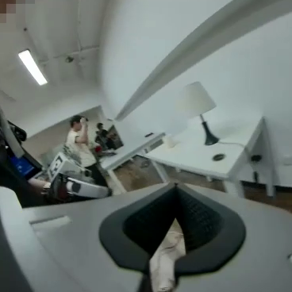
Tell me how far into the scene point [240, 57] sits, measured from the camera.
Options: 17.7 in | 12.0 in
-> 17.7 in
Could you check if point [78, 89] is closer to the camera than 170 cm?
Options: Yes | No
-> No
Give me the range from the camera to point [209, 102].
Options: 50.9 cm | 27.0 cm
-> 50.9 cm
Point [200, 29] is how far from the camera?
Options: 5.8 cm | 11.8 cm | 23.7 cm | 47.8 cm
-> 47.8 cm
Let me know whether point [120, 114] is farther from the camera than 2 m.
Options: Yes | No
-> Yes
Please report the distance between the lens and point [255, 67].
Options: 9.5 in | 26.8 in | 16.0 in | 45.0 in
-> 16.0 in
